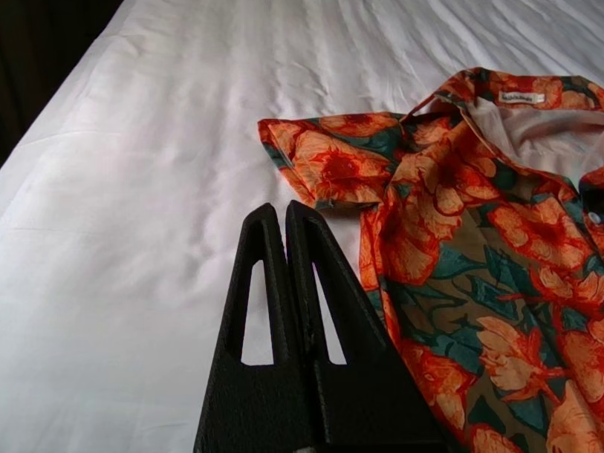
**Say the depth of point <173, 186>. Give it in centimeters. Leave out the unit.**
43.2

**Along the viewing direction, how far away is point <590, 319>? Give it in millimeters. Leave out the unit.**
394

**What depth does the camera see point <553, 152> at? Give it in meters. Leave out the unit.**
0.597

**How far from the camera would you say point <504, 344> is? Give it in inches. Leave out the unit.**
14.6

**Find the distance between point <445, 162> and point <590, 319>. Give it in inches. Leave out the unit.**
8.2

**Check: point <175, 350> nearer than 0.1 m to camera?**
No

